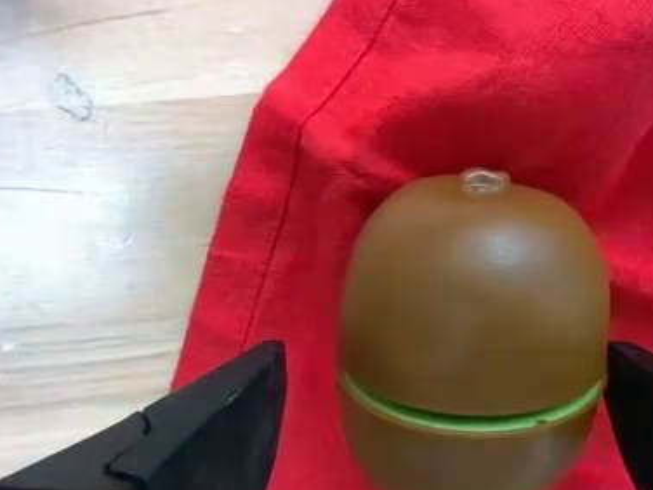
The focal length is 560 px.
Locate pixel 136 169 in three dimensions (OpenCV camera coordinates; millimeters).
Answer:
(-41, -16, 130)

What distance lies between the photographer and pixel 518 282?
0.085m

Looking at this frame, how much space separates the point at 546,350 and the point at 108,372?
0.103 meters

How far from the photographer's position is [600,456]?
126mm

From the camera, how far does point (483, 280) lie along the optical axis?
86 mm

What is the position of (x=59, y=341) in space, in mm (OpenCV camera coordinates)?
(-61, 23, 140)

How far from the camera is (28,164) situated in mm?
131

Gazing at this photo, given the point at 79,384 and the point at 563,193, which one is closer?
the point at 563,193

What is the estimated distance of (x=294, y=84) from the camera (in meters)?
0.119

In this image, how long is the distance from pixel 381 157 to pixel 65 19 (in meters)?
0.070

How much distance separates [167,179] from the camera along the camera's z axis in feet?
0.426

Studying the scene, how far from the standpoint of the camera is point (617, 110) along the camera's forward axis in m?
0.094

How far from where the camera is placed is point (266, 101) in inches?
4.72

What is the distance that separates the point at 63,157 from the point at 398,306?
8.4cm

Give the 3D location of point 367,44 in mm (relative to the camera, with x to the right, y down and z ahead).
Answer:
(9, -40, 114)

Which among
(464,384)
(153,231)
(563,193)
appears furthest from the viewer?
(153,231)

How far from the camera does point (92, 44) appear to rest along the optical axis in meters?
0.125

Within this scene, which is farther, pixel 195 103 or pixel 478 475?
pixel 195 103

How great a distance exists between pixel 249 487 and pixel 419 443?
1.08 inches

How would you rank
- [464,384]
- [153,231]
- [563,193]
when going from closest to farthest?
[464,384] < [563,193] < [153,231]

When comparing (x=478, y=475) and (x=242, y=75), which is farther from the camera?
(x=242, y=75)

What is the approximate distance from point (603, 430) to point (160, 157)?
0.120m
